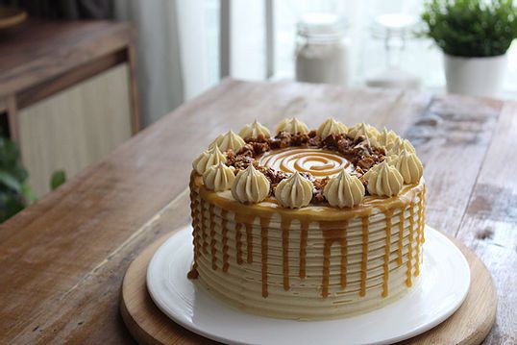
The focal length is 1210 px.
Operator: what is distance of the white plant pot to the camera
Answer in meters.
Robot: 2.2
Operator: width of the glass jar @ (322, 49)? Answer in meters.
Robot: 0.1
Operator: Length of the white plant pot? Answer in meters.
Robot: 0.1
Operator: what is distance of the glass jar @ (322, 49) to the camera
Answer in meters.
Robot: 2.2
Operator: how long is the glass jar lid @ (321, 25)
Answer in meters.
Robot: 0.1
